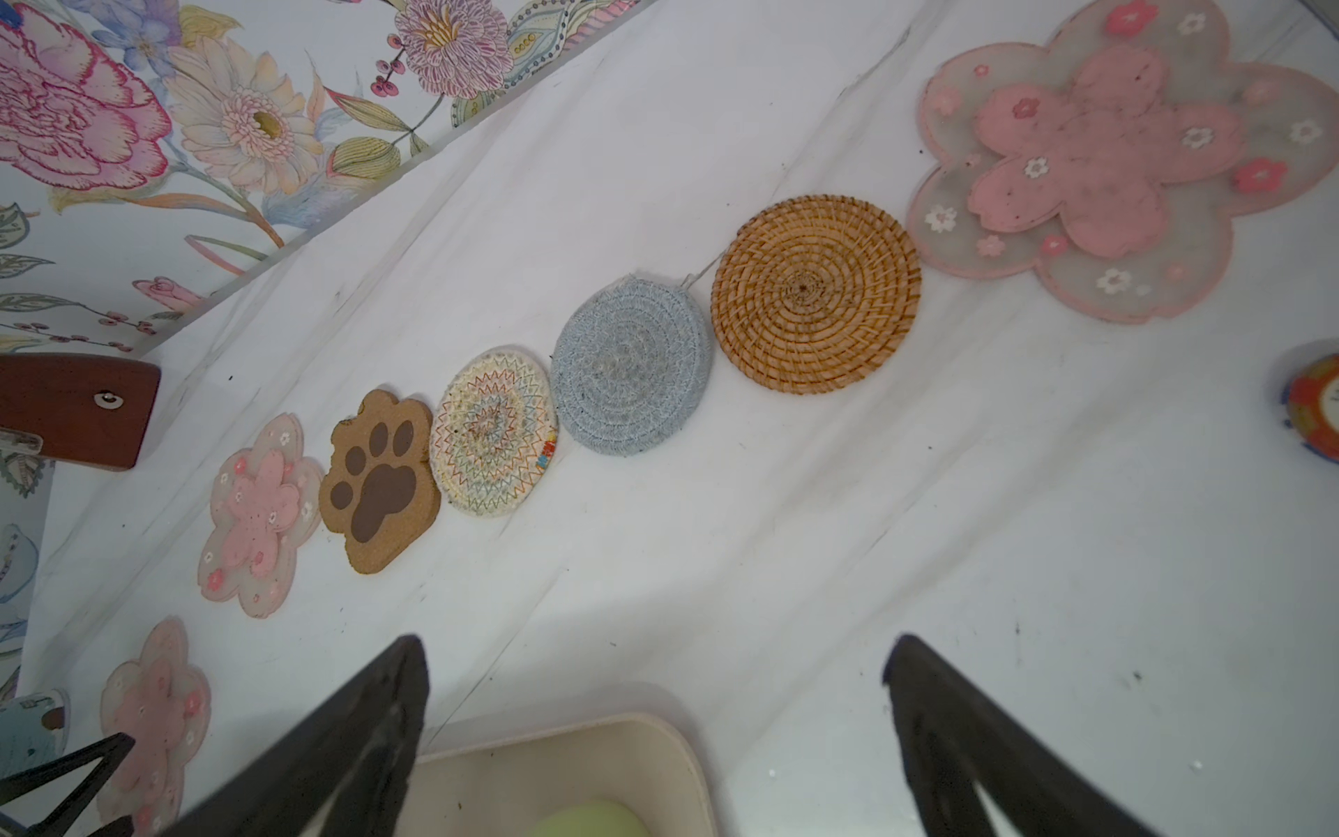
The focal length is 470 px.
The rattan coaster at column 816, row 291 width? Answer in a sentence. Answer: The rattan coaster at column 816, row 291 measures 10.6 cm across.
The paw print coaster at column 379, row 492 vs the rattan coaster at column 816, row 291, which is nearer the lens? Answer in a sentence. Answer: Of the paw print coaster at column 379, row 492 and the rattan coaster at column 816, row 291, the camera is closer to the rattan coaster.
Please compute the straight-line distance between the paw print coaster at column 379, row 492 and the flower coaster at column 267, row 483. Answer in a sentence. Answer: The vector from the paw print coaster at column 379, row 492 to the flower coaster at column 267, row 483 has a length of 14.4 cm.
